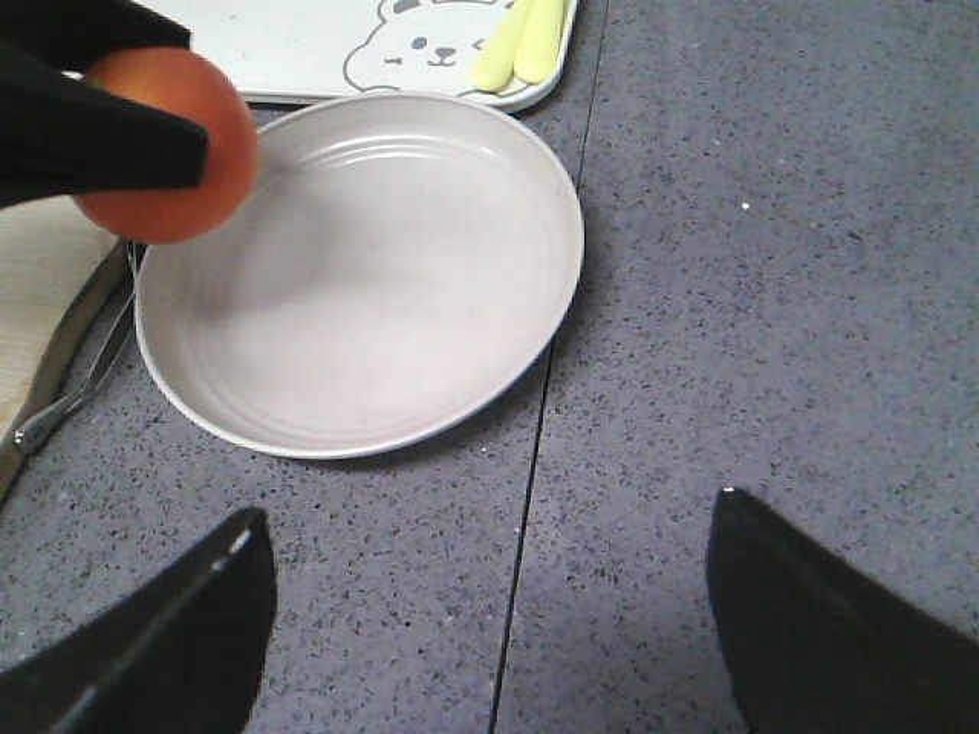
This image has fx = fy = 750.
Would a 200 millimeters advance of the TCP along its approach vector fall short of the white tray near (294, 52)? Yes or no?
yes
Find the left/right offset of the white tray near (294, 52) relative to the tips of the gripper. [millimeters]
left 111 millimeters
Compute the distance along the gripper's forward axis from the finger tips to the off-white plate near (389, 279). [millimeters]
232 millimeters
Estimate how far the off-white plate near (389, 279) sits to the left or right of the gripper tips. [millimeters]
left 45 millimeters
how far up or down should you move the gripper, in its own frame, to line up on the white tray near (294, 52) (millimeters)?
up 79 millimeters
